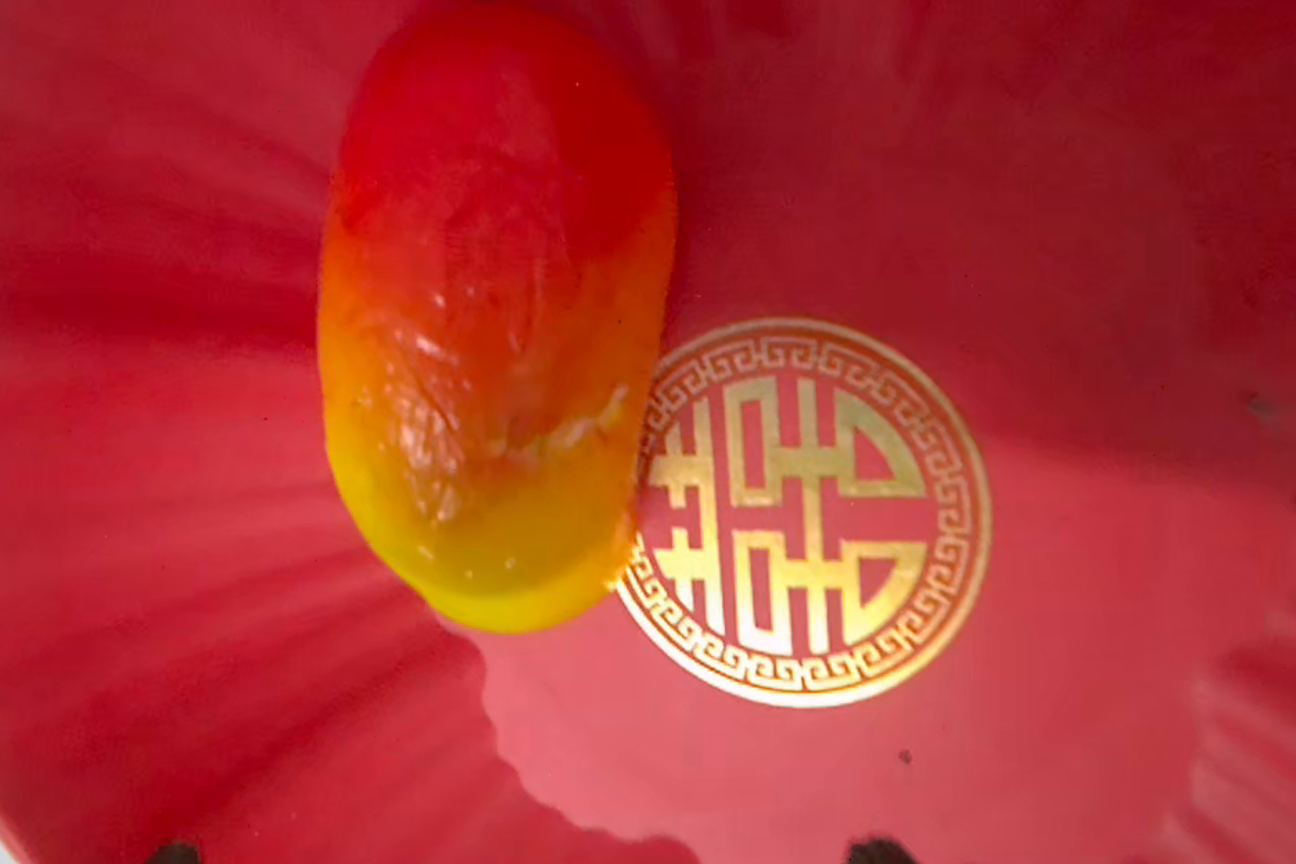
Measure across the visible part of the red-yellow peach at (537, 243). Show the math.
Actual size ≈ 4.5 cm
Edges: (329, 212), (673, 264)
Size in pixels = sqrt((673 - 329)^2 + (264 - 212)^2) = 348 px
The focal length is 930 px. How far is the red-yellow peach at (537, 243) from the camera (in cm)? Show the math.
Depth = focal length * actual size / size in pixels = 930 * 4.5 / 348 = 12.0 cm
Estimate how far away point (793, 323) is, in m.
0.14
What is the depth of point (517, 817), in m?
0.17
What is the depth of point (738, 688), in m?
0.16
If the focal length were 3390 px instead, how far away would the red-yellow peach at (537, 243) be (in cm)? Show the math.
Depth = focal length * actual size / size in pixels = 3390 * 4.5 / 348 = 43.8 cm
